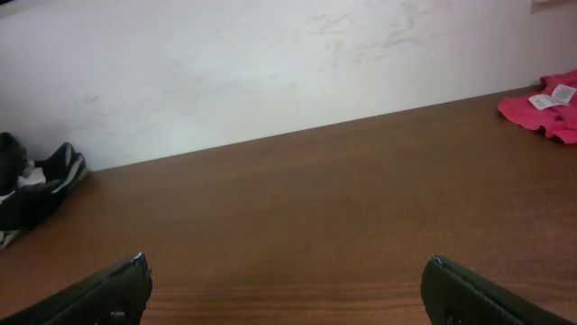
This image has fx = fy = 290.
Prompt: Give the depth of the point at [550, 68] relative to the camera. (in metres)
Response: roughly 0.528 metres

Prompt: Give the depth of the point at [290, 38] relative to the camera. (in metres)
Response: roughly 0.550 metres

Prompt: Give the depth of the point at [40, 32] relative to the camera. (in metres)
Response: roughly 0.598 metres

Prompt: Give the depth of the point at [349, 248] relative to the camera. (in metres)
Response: roughly 0.320 metres

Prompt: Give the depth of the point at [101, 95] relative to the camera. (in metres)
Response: roughly 0.651 metres

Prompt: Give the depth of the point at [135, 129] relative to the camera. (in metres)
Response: roughly 0.685 metres

